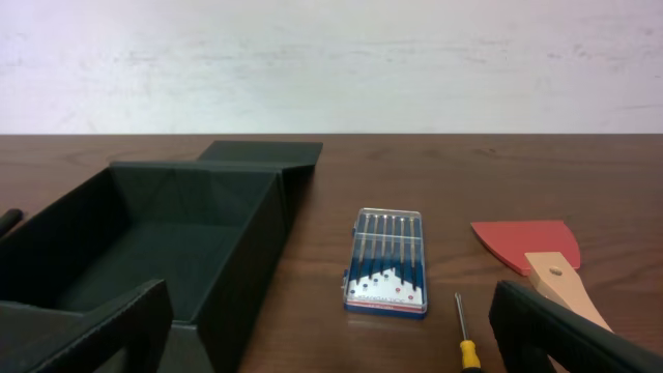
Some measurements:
From the end effector fingertips to the orange scraper it is 310 millimetres.
Only counting the approach direction, the screwdriver-bit case @ [385, 274] is forward of the fingertip plane by 179 millimetres.
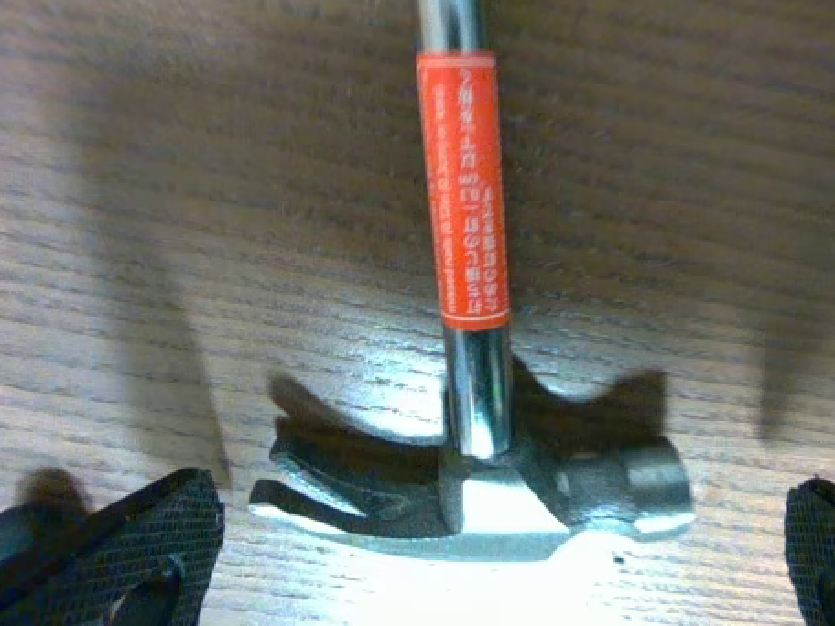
From the end effector fingertips to the hammer it is 7 millimetres.
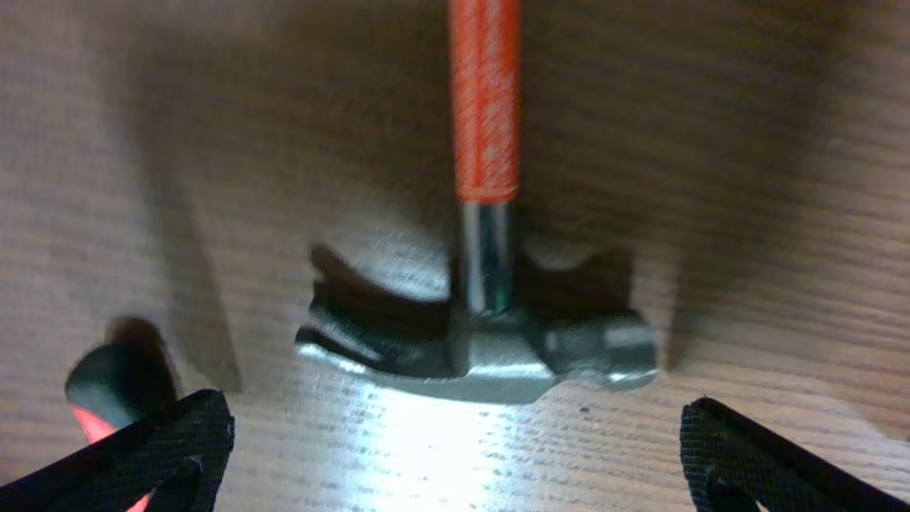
From the end effector fingertips to the hammer it is 21 millimetres.
